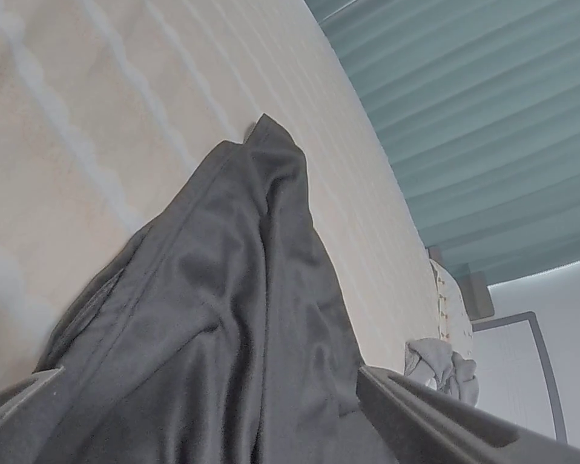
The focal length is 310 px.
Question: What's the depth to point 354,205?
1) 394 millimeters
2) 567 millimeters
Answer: 2) 567 millimeters

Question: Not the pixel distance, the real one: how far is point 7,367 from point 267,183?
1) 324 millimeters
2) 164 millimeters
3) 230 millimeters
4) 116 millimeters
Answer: 3) 230 millimeters

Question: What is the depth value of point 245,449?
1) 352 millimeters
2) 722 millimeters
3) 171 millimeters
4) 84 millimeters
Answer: 3) 171 millimeters

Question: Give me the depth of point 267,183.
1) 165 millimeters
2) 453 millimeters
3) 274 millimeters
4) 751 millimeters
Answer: 3) 274 millimeters

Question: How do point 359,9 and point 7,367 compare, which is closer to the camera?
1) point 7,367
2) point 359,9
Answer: 1) point 7,367

